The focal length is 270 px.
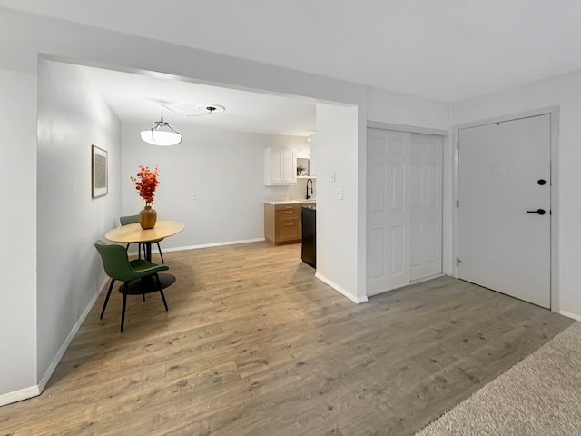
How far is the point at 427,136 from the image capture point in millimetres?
3471

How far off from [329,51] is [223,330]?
8.37 ft

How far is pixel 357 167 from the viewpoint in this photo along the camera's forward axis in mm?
2861

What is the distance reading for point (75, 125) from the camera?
95.0 inches

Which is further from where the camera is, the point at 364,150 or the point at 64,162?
the point at 364,150

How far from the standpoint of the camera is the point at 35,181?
1.65 m

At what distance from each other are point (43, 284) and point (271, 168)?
4601mm

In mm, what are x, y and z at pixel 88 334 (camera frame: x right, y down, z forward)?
(-1762, 1018, 2330)

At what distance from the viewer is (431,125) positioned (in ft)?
11.2

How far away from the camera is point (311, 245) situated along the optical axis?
4.24 m

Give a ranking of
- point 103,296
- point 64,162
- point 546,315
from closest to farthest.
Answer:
1. point 64,162
2. point 546,315
3. point 103,296

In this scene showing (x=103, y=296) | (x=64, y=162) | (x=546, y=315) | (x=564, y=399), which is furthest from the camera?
(x=103, y=296)

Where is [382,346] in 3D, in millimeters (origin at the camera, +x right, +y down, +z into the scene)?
(755, 1052, 2188)

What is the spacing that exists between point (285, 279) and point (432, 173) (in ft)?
7.97

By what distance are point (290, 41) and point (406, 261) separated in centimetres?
275

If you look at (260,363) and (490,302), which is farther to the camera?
(490,302)

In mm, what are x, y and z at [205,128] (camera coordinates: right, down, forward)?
(-1715, -1807, 5398)

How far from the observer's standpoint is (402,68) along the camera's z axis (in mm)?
2473

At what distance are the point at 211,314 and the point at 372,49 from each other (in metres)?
2.81

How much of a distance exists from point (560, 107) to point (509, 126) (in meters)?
0.43

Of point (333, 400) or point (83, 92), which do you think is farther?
point (83, 92)

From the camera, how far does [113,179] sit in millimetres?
4156

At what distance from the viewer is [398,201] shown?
3258 millimetres
